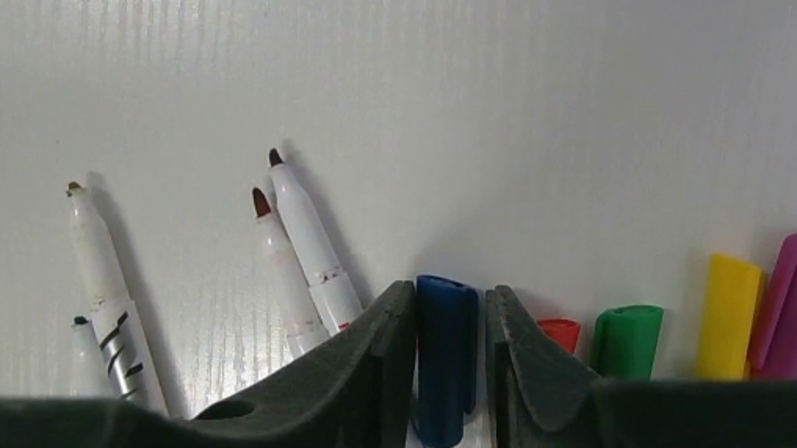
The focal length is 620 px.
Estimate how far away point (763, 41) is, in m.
0.142
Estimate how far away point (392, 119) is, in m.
0.146
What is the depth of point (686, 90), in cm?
14.4
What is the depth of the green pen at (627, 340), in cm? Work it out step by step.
Physical size: about 1.4 cm
Endpoints: (595, 335), (657, 345)
Size in the image = sqrt((657 - 595)^2 + (345 - 335)^2) = 63 px
Depth = focal length * physical size / size in the image = 620 * 1.4 / 63 = 13.8 cm
